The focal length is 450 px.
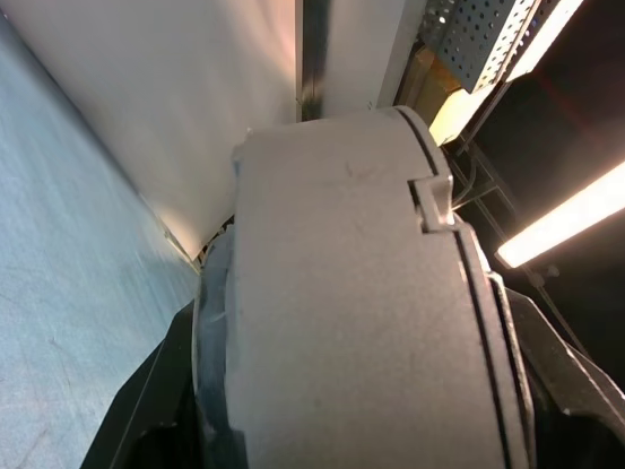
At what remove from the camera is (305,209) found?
0.228ft

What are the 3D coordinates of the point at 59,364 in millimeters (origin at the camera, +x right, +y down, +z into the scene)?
(-138, 71, 237)

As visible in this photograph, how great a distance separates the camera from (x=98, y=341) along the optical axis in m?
0.306

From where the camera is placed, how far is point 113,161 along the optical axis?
716 millimetres

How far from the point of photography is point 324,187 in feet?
0.235

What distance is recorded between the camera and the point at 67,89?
0.562 meters

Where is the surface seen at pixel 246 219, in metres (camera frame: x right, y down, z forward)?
(-0.010, -0.002, 0.069)

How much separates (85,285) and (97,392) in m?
0.098

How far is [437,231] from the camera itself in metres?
0.067

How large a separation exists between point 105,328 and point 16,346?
0.125 meters

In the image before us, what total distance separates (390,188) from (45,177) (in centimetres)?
37.6

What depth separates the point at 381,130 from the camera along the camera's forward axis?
0.078 meters

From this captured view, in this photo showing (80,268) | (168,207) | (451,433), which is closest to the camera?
(451,433)

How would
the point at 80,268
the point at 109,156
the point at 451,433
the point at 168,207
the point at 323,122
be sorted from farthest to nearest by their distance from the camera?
the point at 168,207, the point at 109,156, the point at 80,268, the point at 323,122, the point at 451,433

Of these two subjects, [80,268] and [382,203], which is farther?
[80,268]

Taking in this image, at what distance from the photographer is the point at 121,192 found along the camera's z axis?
0.668 m

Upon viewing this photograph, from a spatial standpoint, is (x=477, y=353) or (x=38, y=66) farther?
(x=38, y=66)

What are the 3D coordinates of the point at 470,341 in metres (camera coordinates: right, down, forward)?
(0.022, 0.015, 0.062)

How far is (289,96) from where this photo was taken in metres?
0.820

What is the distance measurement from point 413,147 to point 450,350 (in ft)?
0.108

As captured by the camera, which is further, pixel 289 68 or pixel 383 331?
pixel 289 68
